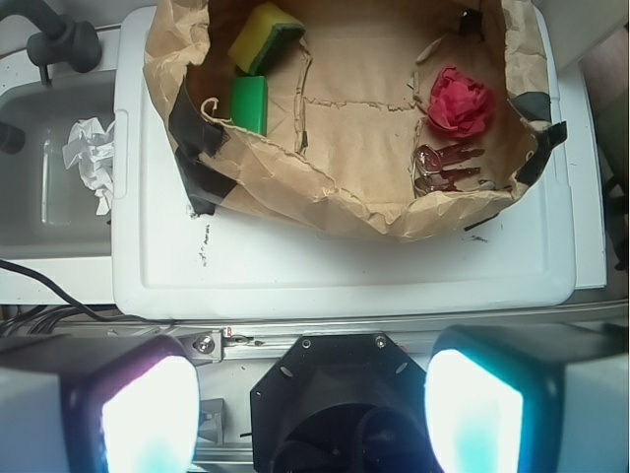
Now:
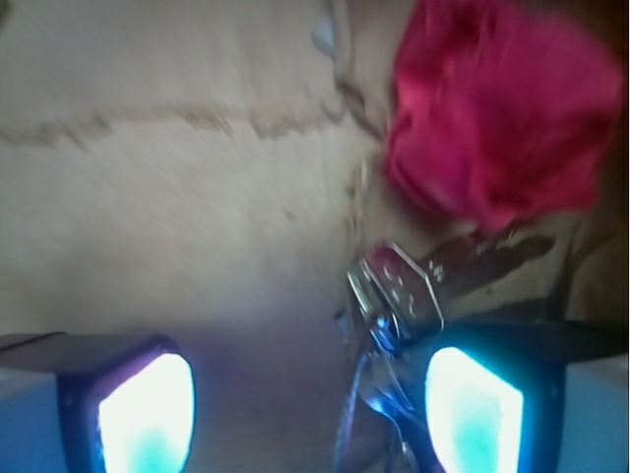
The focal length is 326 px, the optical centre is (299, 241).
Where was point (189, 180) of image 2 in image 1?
[367, 122]
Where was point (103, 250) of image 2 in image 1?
[341, 139]
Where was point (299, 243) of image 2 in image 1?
[398, 143]
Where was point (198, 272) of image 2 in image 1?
[368, 148]
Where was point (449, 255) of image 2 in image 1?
[447, 151]
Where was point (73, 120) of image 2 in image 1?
[336, 102]
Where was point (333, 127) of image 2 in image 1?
[411, 110]
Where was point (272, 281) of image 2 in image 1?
[389, 153]
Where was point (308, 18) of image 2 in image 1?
[405, 78]
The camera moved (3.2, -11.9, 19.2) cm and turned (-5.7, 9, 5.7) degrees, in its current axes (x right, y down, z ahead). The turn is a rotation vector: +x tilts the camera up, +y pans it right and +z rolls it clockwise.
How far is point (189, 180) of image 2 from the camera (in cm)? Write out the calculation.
Match in image 1: (367, 122)
Lens distortion: small
Without the rotation = (367, 122) rotated by (5.7, -9, -5.7) degrees = (303, 82)
Disparity in x = 303 - 189 = 114 px
Pixels from centre = 303 - 299 = 4 px
Depth = (focal length · move right - pixels from centre · move ahead) / disparity = (326 · 3.2 - 4 · 19.2) / 114 = (1043.2 - 76.8) / 114 = 966.4 / 114 = 8.5 cm
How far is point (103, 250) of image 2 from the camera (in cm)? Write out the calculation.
Match in image 1: (341, 139)
Lens distortion: small
Without the rotation = (341, 139) rotated by (5.7, -9, -5.7) degrees = (278, 102)
Disparity in x = 278 - 103 = 175 px
Pixels from centre = 278 - 299 = -21 px
Depth = (focal length · move right - pixels from centre · move ahead) / disparity = (326 · 3.2 - (-21) · 19.2) / 175 = (1043.2 - (-403.2)) / 175 = 1446.4 / 175 = 8.3 cm
